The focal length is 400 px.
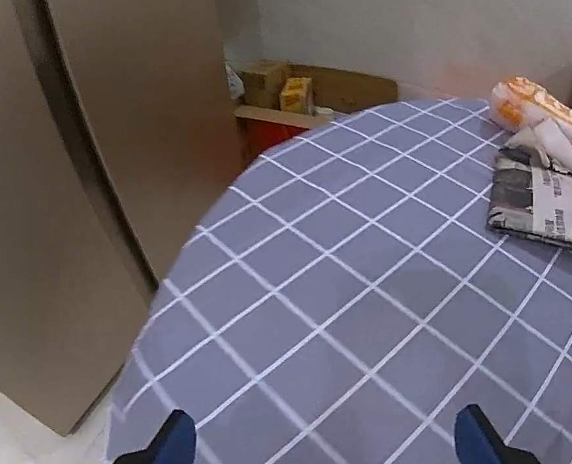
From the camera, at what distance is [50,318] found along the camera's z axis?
0.724 metres

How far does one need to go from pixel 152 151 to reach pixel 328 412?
0.833 m

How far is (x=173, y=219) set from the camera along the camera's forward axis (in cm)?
100.2

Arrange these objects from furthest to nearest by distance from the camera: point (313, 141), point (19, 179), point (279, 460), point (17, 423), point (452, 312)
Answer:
point (17, 423) > point (19, 179) > point (313, 141) > point (452, 312) > point (279, 460)

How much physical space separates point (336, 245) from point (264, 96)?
109.2 cm

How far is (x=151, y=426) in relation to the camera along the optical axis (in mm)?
157

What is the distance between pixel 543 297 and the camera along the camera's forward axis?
7.31 inches

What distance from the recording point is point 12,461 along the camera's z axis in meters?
0.778

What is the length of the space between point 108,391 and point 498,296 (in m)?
1.009

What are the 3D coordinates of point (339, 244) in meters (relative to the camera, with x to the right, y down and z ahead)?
(0.030, 0.007, 0.228)

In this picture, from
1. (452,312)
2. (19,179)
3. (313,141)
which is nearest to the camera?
(452,312)

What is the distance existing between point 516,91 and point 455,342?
23.5 centimetres

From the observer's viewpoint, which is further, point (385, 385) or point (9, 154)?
point (9, 154)

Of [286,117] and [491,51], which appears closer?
[491,51]

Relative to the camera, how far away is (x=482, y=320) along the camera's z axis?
7.09 inches

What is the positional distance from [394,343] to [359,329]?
0.72 inches

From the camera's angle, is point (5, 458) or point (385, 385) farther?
point (5, 458)

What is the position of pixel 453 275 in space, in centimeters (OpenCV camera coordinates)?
(9.0, 2.2, 20.3)

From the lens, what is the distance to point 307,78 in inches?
49.11

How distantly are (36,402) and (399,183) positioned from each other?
0.871 m

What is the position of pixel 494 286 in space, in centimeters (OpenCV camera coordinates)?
(11.2, 2.6, 19.5)

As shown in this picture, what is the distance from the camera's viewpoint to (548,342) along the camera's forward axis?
0.165 meters

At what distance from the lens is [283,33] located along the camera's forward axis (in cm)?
127.2
